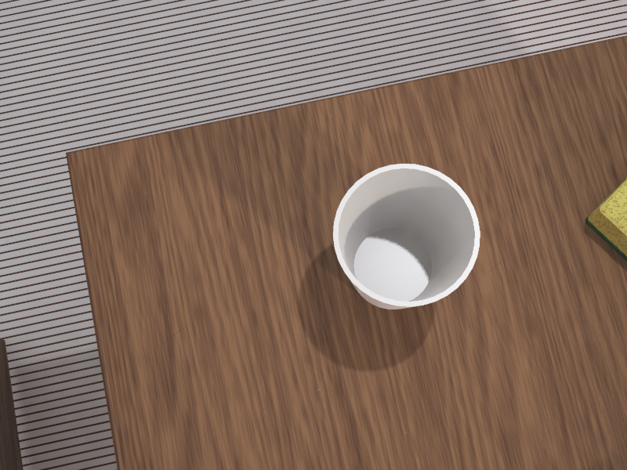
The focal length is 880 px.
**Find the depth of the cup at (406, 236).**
About 625 millimeters

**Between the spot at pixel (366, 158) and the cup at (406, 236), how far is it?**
About 65 millimeters

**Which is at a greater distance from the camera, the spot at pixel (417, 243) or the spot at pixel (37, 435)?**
The spot at pixel (37, 435)

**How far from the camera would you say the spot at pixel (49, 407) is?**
About 1364 millimeters

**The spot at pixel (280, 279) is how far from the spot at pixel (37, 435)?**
About 879 millimeters

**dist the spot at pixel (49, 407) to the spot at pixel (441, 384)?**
About 921 millimeters

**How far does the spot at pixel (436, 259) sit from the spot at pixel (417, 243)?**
About 22 millimeters

